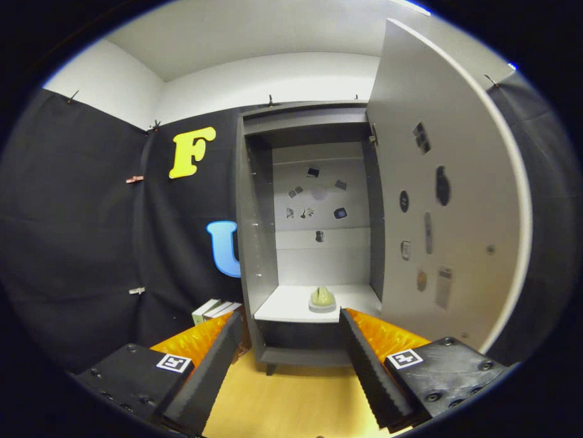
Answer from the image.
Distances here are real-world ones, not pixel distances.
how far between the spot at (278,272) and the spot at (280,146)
570 millimeters
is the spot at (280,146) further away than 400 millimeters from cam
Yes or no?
yes
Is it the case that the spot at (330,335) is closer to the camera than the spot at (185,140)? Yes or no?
yes
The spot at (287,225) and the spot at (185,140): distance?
832 millimeters
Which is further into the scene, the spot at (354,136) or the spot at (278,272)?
the spot at (278,272)
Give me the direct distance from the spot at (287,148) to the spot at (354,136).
278 millimeters
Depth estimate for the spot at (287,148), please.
791 millimeters
